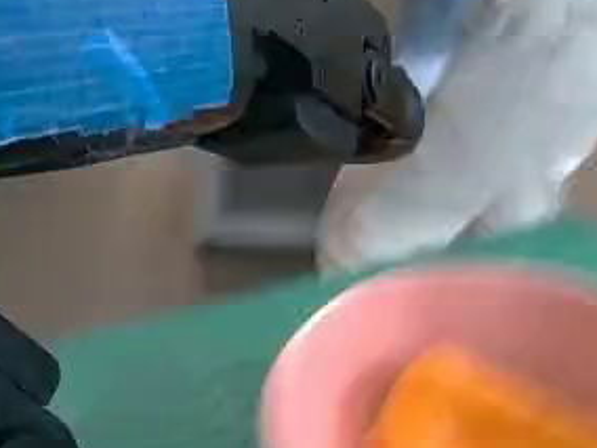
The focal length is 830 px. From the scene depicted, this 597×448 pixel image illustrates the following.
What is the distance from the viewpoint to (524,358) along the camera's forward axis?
1.252ft

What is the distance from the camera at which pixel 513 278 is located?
14.82 inches

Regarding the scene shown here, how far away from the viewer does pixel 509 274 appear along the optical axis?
0.380 m

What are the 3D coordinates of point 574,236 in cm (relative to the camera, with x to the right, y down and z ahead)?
(19.3, 0.9, 59.9)

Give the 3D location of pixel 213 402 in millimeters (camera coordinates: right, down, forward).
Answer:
(-44, 92, 421)

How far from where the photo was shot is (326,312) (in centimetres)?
33.6

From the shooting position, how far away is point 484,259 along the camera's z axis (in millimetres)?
564

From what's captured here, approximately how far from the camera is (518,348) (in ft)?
1.251

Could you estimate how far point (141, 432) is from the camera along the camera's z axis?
39.8cm

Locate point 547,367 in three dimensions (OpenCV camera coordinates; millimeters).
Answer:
(111, 64, 380)

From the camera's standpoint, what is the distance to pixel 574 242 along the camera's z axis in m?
0.594

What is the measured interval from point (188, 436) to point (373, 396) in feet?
0.324

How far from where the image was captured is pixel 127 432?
0.397m
